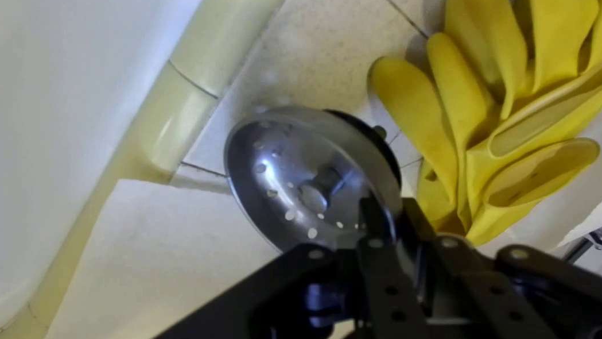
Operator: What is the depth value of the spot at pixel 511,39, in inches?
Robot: 7.2 inches
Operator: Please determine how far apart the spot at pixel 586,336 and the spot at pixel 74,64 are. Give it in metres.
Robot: 0.201 metres
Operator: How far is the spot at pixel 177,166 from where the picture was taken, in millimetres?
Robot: 190 millimetres
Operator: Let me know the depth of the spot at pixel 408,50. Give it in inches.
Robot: 8.1 inches
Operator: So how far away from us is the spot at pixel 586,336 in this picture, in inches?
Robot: 3.9 inches
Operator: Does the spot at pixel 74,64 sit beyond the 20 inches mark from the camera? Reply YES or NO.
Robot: NO
